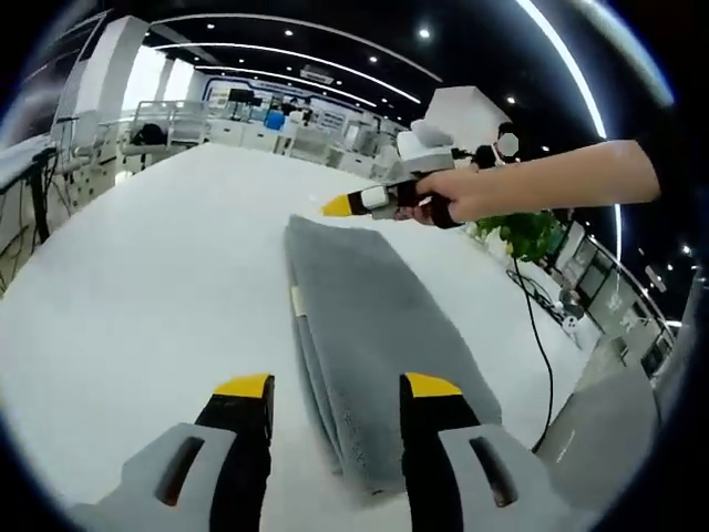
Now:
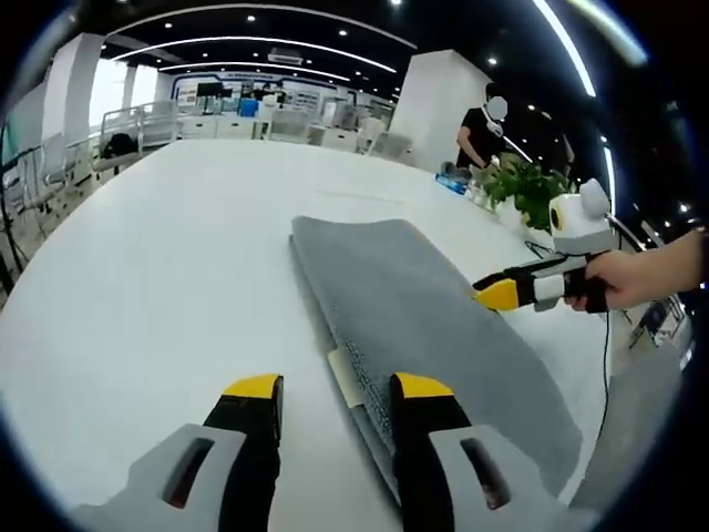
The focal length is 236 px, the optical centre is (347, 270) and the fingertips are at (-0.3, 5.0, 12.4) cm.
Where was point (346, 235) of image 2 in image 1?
[328, 239]
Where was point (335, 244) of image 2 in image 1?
[319, 247]
